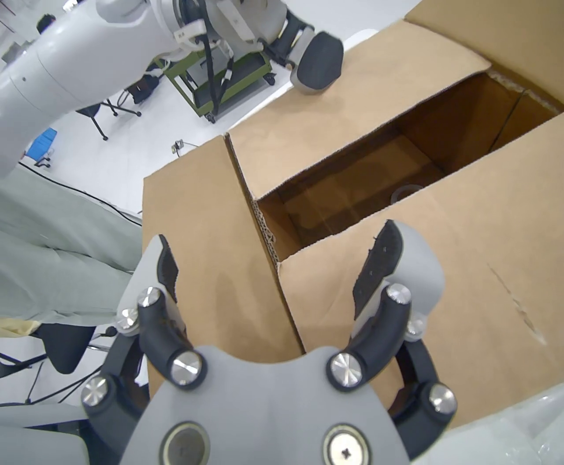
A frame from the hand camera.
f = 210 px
Along the camera's viewing axis, point (457, 14) is 0.16 meters out.
Along the camera's viewing axis, point (76, 166) is 2.38 meters out.
Along the camera's viewing axis, point (222, 141) is 0.25 meters out.
Along the camera's viewing axis, point (298, 187) is 0.36 meters out.
Along the camera's viewing axis, point (125, 74) is 0.25 meters out.
